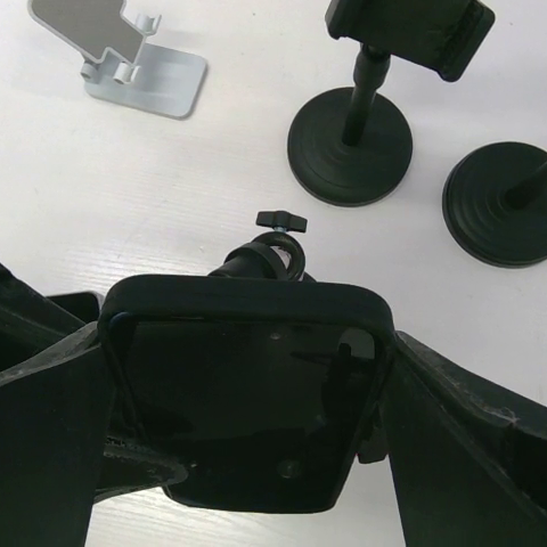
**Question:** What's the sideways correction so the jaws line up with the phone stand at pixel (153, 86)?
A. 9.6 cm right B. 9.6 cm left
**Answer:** B.

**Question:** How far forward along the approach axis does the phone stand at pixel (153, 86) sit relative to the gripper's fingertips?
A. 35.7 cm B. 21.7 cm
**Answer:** A.

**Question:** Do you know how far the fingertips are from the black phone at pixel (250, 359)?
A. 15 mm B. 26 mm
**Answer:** B.

